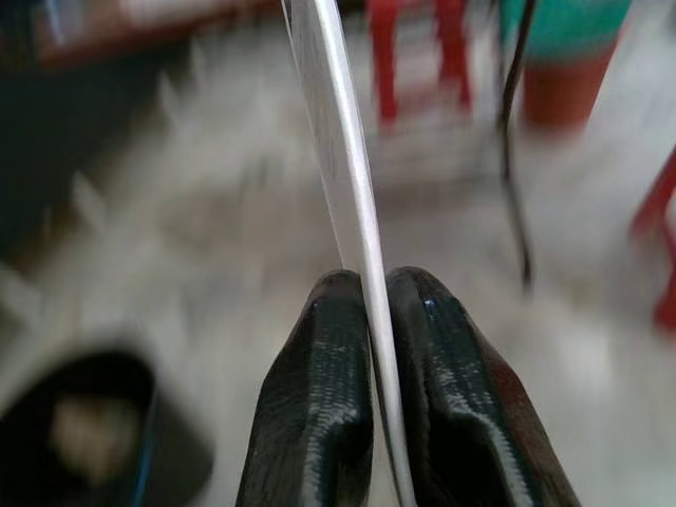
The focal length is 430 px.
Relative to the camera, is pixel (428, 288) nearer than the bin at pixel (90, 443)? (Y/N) Y
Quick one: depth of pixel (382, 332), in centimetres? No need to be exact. 7 cm from the camera.
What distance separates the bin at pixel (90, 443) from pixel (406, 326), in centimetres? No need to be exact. About 89 cm.
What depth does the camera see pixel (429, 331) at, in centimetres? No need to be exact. The camera is 7 cm from pixel (429, 331).
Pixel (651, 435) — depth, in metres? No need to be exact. About 0.76 m from the camera.
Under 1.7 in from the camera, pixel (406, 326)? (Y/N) N
